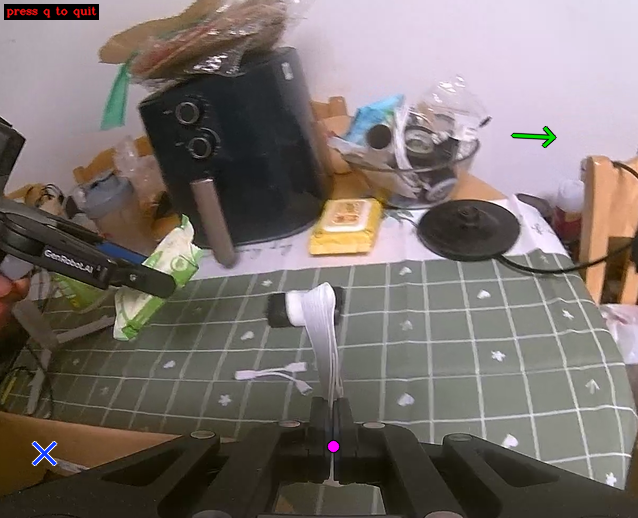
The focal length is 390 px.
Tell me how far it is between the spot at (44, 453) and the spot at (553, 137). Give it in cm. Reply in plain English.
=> Estimated: 101.9 centimetres.
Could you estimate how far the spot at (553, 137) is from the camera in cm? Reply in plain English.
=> It's 76.1 centimetres away.
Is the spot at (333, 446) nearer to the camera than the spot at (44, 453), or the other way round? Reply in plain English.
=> The nearer one is the spot at (333, 446).
